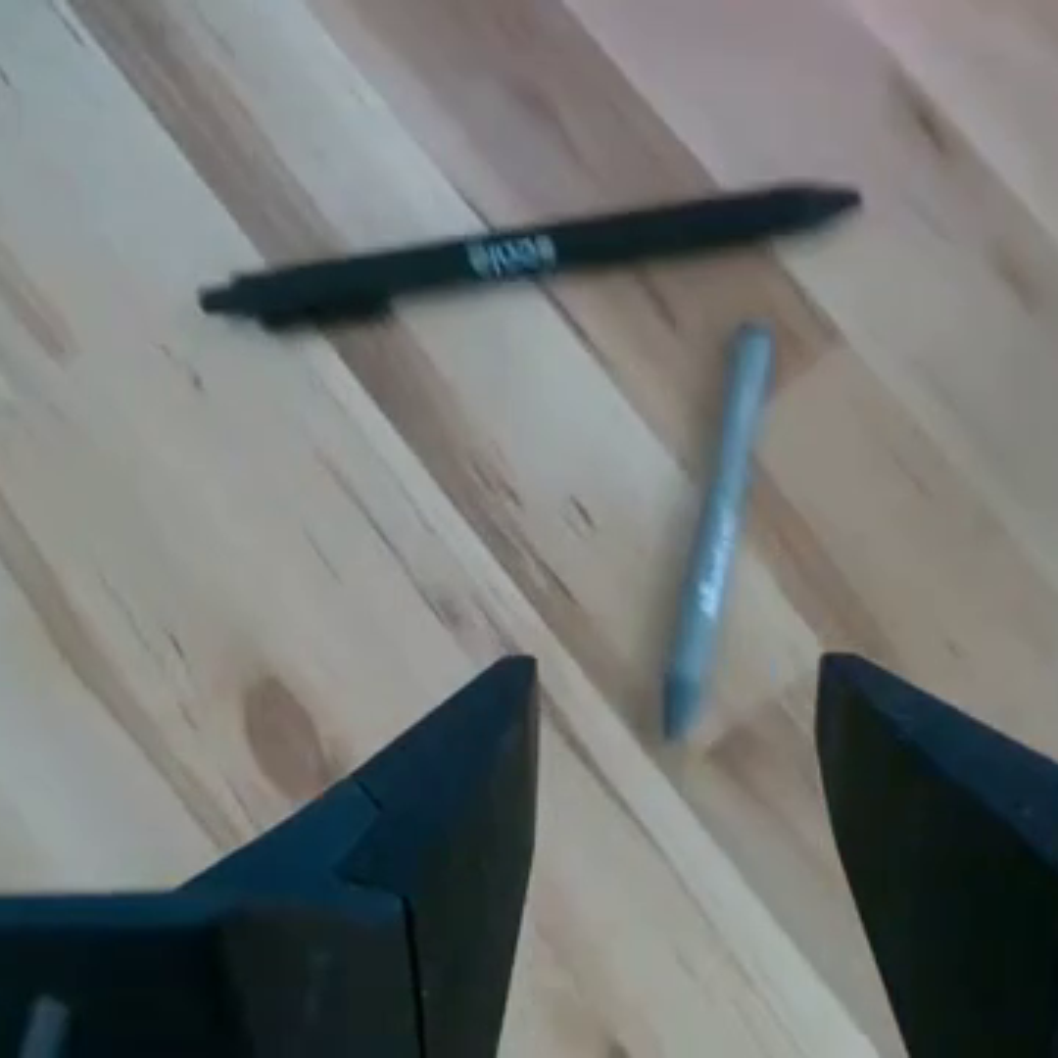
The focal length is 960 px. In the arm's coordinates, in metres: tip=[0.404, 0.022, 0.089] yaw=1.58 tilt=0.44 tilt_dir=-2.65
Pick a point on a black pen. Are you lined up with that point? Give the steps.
Black pen: pixel (527, 248)
Where the gripper would land: (747, 630)
Error right in the image ≈ -0.046 m
Error up in the image ≈ 0.081 m
Image right, in the arm's axes = (cos(yaw), sin(yaw)) = (cos(1.58), sin(1.58)) = (-0.009, 1.000)
Image up, in the arm's axes = (-sin(yaw), cos(yaw)) = (-1.000, -0.009)
Move = error right · image right + error up · image up = -0.046 · (-0.009, 1.000) + 0.081 · (-1.000, -0.009) = (-0.081, -0.047) m
New position = tip + move = (0.404, 0.022) + (-0.081, -0.047) = (0.323, -0.025) m
Distance to move = √((-0.081)² + (-0.047)²) = 0.094 m
Lined up (within 0.02 m)? 0.094 ≥ 0.02, so no
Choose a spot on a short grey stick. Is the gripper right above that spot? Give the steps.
Short grey stick: pixel (706, 530)
Where the gripper would land: (747, 630)
Error right in the image ≈ -0.009 m
Error up in the image ≈ 0.021 m
Image right, in the arm's axes = (cos(yaw), sin(yaw)) = (cos(1.58), sin(1.58)) = (-0.009, 1.000)
Image up, in the arm's axes = (-sin(yaw), cos(yaw)) = (-1.000, -0.009)
Move = error right · image right + error up · image up = -0.009 · (-0.009, 1.000) + 0.021 · (-1.000, -0.009) = (-0.021, -0.009) m
New position = tip + move = (0.404, 0.022) + (-0.021, -0.009) = (0.383, 0.013) m
Distance to move = √((-0.021)² + (-0.009)²) = 0.023 m
Lined up (within 0.02 m)? 0.023 ≥ 0.02, so no
